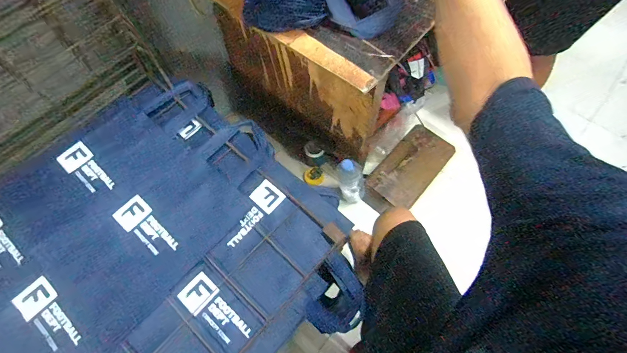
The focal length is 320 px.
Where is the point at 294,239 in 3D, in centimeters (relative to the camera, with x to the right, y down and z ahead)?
(-3.8, 12.5, 63.8)

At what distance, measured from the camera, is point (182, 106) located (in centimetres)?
78.2

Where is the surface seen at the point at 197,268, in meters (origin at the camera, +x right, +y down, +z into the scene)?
(-0.224, 0.177, 0.619)

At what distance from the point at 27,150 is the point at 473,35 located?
87.9 cm

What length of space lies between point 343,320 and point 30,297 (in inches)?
22.96

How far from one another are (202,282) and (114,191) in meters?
0.283

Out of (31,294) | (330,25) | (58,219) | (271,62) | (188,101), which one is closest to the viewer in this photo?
(330,25)

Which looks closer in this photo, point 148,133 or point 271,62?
point 148,133

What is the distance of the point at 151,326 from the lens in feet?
1.896

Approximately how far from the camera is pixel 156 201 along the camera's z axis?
2.178 ft

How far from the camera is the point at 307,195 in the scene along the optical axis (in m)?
0.667

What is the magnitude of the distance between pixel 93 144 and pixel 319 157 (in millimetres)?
726

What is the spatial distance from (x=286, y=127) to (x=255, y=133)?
1.632ft

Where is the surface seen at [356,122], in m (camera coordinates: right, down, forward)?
(0.127, -0.158, 0.939)

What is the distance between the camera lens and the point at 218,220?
65.4cm

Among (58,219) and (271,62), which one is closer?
(58,219)

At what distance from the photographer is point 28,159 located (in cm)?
70.5

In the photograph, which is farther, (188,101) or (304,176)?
(304,176)

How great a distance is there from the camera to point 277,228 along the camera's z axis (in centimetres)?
64.2

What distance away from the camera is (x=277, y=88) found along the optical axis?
1113 millimetres

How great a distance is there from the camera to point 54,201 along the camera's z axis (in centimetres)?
67.4

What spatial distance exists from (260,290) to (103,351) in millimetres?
286

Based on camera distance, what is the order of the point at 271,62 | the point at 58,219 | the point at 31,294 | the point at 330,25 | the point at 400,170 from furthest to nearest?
the point at 400,170 > the point at 271,62 > the point at 58,219 > the point at 31,294 > the point at 330,25
